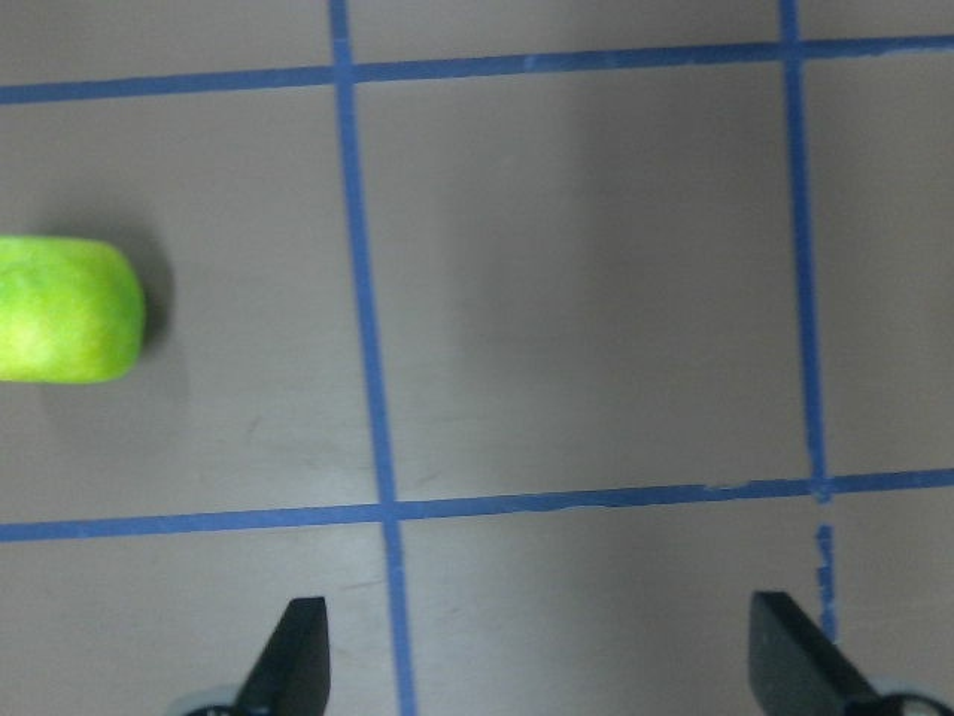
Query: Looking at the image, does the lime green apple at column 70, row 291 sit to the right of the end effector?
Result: no
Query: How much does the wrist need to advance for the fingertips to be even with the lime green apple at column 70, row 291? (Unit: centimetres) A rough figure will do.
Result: 17 cm
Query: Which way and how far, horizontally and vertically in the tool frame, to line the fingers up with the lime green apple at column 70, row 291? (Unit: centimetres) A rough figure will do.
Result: left: 20 cm, then up: 7 cm
